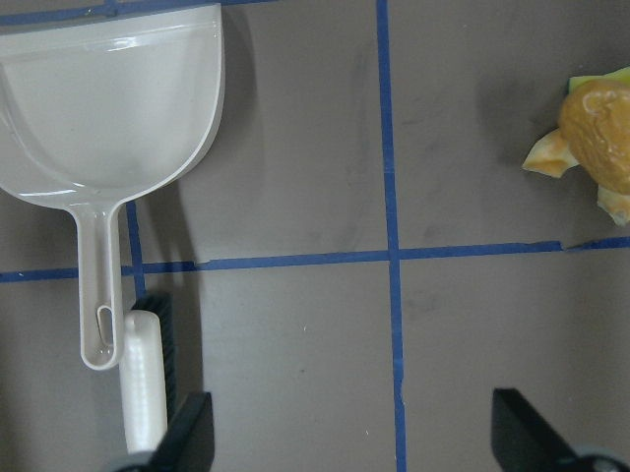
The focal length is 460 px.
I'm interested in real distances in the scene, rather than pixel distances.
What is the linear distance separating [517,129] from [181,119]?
0.990 ft

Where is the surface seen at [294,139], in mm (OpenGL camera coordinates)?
(-19, 90, -416)

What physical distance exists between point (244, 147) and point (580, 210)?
310mm

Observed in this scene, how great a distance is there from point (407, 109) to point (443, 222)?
0.353 feet

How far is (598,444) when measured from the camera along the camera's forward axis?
1.421 feet

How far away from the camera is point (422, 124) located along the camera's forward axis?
16.15 inches

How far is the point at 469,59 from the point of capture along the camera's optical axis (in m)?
0.402

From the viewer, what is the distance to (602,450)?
43.4 centimetres

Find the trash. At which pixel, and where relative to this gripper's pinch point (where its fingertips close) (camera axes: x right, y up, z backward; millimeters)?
(596, 138), offset (195, 131, -177)

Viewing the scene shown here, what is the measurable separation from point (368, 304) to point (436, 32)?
9.88 inches

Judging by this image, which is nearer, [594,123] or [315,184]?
[594,123]

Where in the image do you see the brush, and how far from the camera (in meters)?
(149, 384), 0.385 meters

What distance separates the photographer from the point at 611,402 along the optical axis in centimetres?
42.9

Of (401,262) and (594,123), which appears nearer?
(594,123)

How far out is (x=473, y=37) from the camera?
15.76 inches

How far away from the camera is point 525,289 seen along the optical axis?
42.2 cm

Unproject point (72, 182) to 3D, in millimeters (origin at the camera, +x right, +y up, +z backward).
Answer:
(-227, 51, -425)

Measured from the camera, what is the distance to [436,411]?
436 mm

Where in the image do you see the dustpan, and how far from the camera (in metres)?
(109, 109), 0.417 metres
